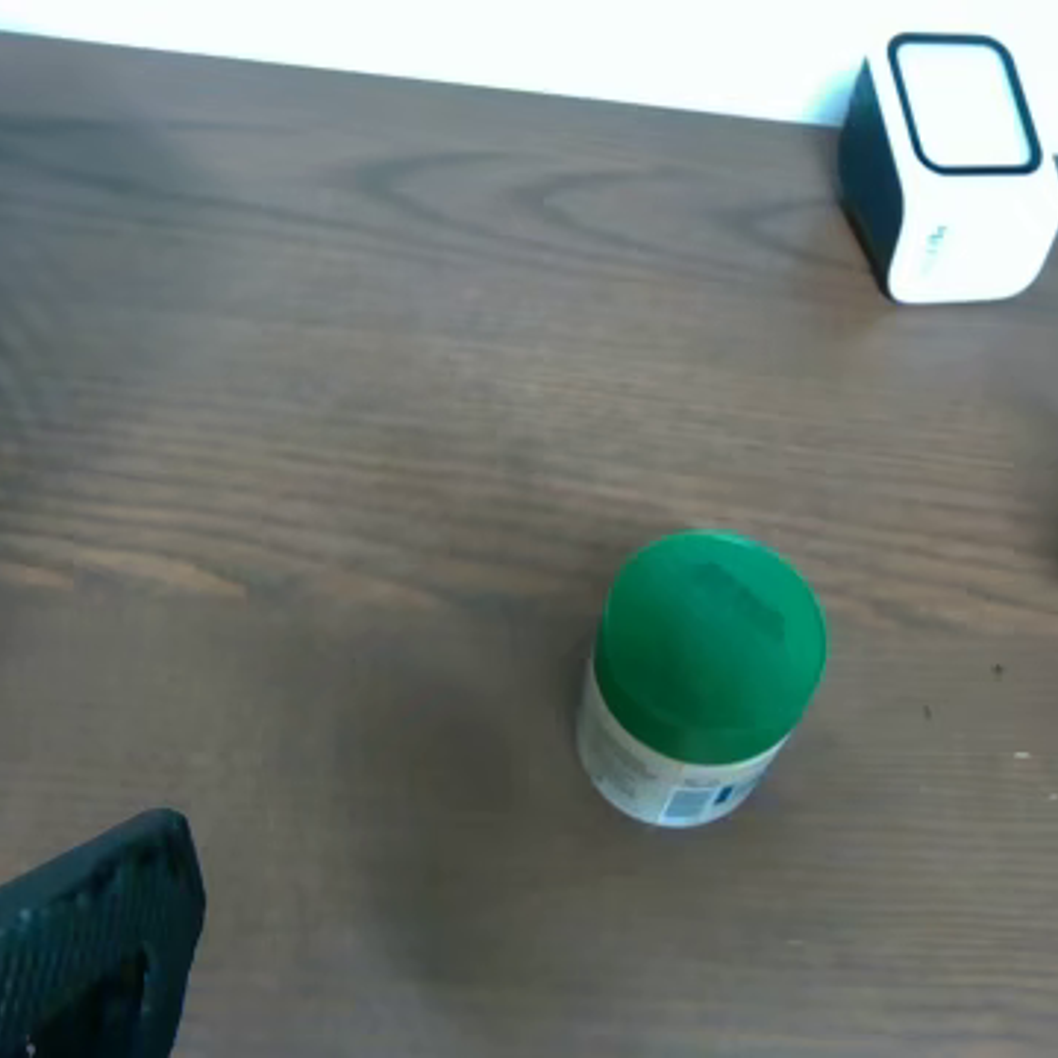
[request] What's the real length of the green-lidded jar, longest dimension? Tell me briefly.
[reply] From one end to the other, the green-lidded jar is roughly 9.7 centimetres.
[request] The green-lidded jar less wide than 10 centimetres?
[reply] Yes.
